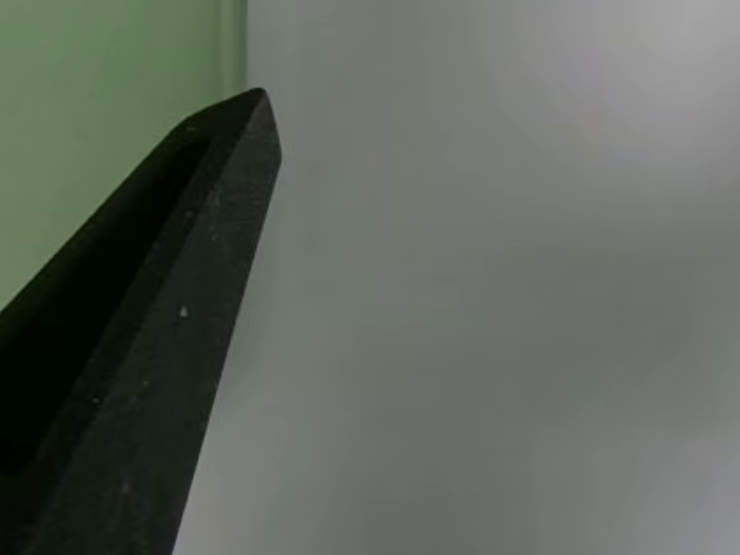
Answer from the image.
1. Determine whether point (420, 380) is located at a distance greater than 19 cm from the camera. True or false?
True
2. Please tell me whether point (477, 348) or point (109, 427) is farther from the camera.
point (477, 348)
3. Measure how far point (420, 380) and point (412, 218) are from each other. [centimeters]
4
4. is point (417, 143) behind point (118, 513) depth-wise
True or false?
True
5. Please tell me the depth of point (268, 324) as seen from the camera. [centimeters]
26
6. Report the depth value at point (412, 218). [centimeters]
26
